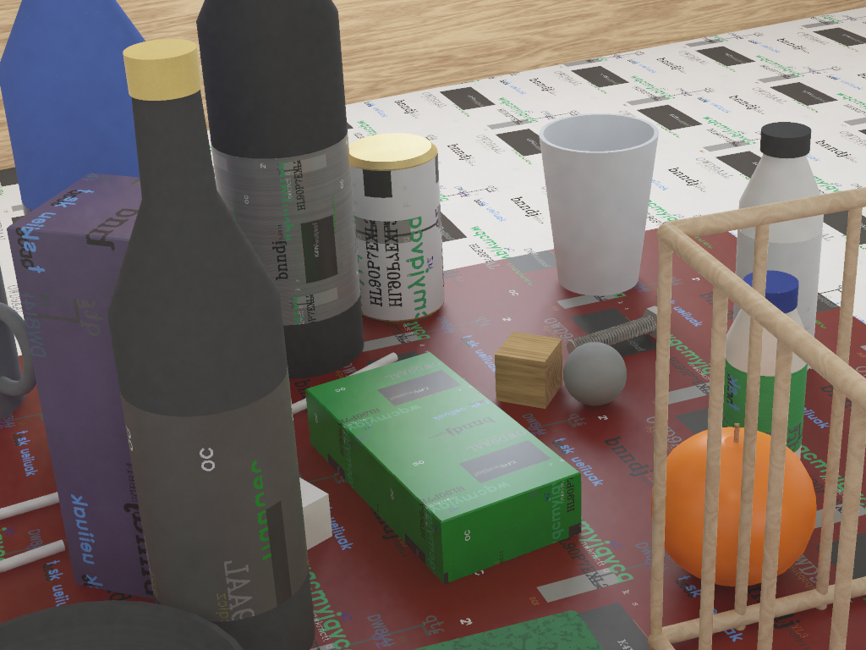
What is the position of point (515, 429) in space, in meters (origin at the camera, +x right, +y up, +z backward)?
(0.046, -0.059, -0.820)

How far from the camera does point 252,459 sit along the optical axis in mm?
647

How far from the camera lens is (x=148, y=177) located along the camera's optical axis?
607 mm

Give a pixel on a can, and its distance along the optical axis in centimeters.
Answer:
(397,227), 99.8 centimeters

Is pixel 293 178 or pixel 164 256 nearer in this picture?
pixel 164 256

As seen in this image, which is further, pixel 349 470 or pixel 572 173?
pixel 572 173

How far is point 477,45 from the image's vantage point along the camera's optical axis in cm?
356.5

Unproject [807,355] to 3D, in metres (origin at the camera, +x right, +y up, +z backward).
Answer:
(0.130, -0.011, -0.505)

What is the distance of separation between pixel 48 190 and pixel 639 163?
0.408 metres

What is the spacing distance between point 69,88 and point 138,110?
0.717 ft

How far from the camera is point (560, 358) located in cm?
93.3

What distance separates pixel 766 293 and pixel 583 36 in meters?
2.988

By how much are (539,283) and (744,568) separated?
0.419m

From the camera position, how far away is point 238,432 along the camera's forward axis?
638 millimetres

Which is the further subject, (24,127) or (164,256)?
(24,127)

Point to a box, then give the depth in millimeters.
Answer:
(444,465), 790 millimeters

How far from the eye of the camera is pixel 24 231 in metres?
0.681

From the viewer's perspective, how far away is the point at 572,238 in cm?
104.3

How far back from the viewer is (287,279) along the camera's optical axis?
93.7 centimetres
